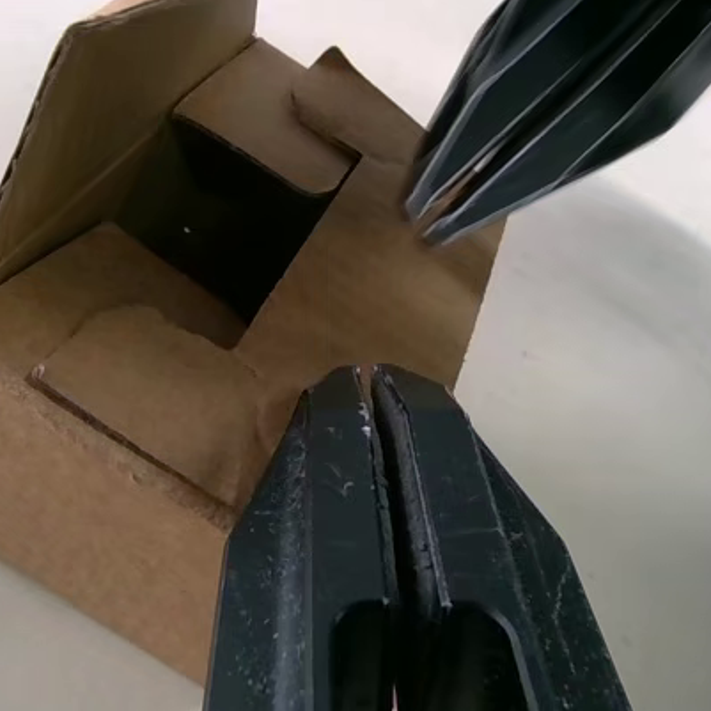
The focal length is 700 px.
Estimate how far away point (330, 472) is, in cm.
6.7
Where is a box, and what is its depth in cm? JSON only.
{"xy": [93, 424], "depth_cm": 8.8}
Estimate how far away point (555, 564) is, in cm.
6.1
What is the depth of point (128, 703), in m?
0.114
